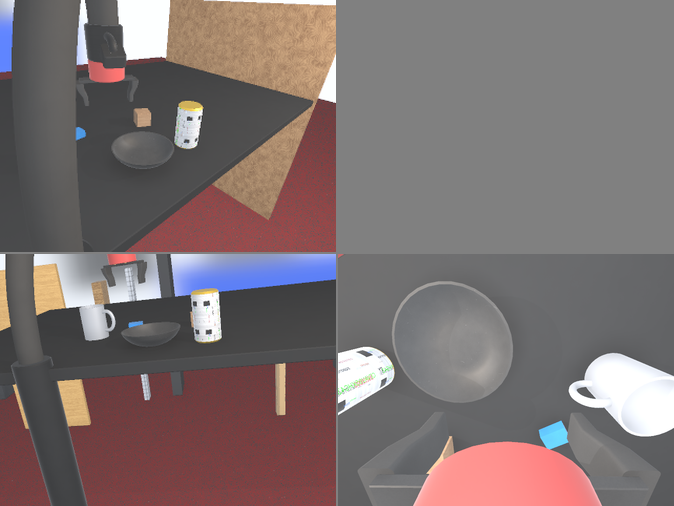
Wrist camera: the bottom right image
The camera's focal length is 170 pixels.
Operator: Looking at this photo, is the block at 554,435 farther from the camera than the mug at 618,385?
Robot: yes
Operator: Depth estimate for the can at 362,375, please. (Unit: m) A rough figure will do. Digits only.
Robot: 0.21
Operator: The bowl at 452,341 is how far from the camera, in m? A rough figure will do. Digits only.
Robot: 0.25
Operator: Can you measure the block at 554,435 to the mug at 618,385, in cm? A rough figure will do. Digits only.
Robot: 14
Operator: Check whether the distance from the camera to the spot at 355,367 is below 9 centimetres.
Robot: no
